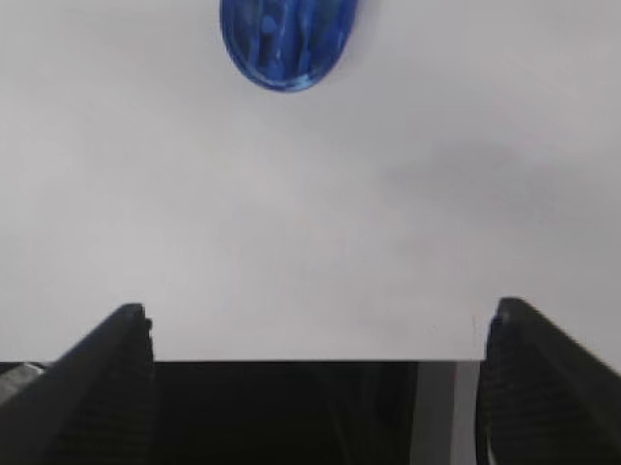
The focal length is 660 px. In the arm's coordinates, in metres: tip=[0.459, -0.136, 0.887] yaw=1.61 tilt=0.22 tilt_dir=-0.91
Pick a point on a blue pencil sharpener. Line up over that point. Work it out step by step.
Blue pencil sharpener: pixel (290, 6)
Going straight down, the gripper lands at: (369, 92)
Offset right in the picture ~ -0.021 m
Offset up in the picture ~ 0.031 m
Picture right, in the arm's axes = (cos(yaw), sin(yaw)) = (cos(1.61), sin(1.61)) = (-0.039, 0.999)
Picture up, in the arm's axes = (-sin(yaw), cos(yaw)) = (-0.999, -0.039)
Move = offset right * picture right + offset up * picture up = -0.021 * (-0.039, 0.999) + 0.031 * (-0.999, -0.039) = (-0.030, -0.022) m
New position = tip + move = (0.459, -0.136) + (-0.030, -0.022) = (0.429, -0.158) m
Distance to move = sqrt((-0.030)**2 + (-0.022)**2) = 0.037 m
Already lined up (within 0.02 m)? 0.037 >= 0.02, so no
